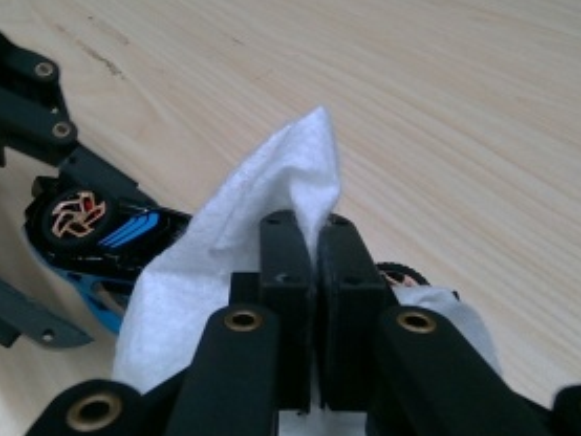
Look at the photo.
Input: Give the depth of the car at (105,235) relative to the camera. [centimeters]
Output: 13.7 centimeters
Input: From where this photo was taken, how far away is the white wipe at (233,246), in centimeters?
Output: 9.4 centimeters
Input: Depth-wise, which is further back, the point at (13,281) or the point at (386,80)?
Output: the point at (386,80)
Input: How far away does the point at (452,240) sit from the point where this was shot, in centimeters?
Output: 20.7 centimeters
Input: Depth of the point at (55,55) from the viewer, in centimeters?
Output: 30.3 centimeters
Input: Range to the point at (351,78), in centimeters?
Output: 28.6 centimeters
